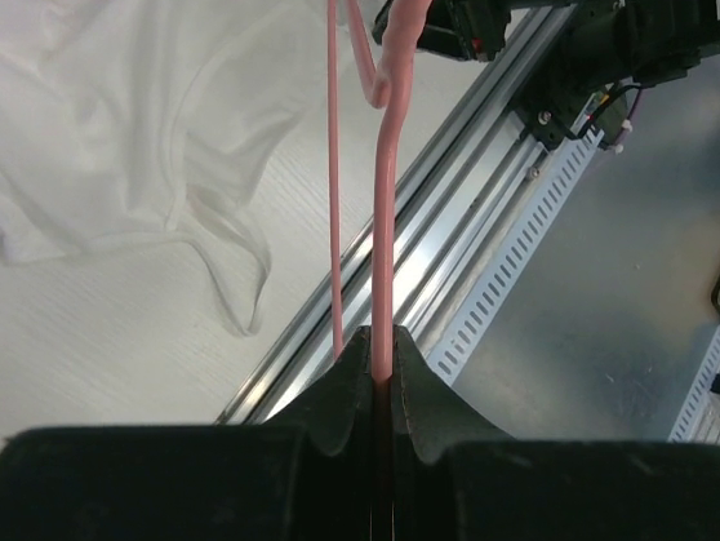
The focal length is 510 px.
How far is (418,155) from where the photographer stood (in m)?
0.424

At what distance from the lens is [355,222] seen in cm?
39.8

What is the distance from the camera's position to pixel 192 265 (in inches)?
13.34

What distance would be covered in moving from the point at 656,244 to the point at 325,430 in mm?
626

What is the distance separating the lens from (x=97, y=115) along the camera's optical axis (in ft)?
1.009

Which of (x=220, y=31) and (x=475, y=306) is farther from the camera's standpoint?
(x=475, y=306)

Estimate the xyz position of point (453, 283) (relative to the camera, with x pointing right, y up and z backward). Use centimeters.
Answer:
(8.3, -1.1, -44.4)

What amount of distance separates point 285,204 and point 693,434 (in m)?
0.625

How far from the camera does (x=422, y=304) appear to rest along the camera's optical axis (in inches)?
16.94

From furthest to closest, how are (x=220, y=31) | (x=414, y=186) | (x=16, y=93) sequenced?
(x=414, y=186) → (x=220, y=31) → (x=16, y=93)

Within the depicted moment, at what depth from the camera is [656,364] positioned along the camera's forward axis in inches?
23.49

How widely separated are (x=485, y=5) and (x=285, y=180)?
17.4 cm

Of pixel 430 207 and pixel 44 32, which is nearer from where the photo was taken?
pixel 44 32

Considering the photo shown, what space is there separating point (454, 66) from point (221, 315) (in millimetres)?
290

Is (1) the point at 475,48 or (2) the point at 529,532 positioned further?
(1) the point at 475,48

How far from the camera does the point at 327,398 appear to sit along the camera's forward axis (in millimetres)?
90

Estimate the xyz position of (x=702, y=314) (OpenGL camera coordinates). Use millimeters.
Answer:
(452, -58, -643)

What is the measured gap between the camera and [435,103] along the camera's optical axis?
43.1cm

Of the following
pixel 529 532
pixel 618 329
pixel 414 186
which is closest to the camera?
pixel 529 532

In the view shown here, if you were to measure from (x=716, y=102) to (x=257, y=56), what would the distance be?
2.035ft

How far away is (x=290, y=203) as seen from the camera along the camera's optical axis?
371 mm

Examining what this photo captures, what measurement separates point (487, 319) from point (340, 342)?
6.18 inches

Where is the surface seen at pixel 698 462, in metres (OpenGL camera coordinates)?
(0.022, -0.012, -0.031)
